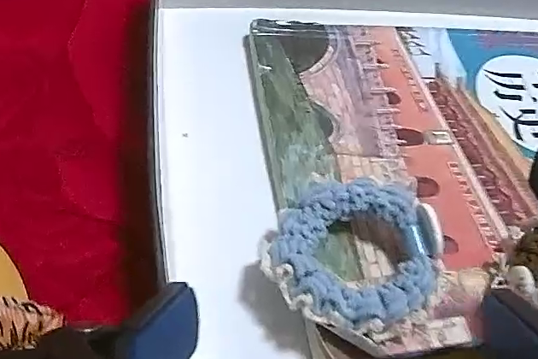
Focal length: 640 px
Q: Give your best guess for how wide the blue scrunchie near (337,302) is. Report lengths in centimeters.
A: 5.8 centimeters
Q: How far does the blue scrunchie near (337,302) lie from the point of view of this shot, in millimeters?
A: 199 millimeters
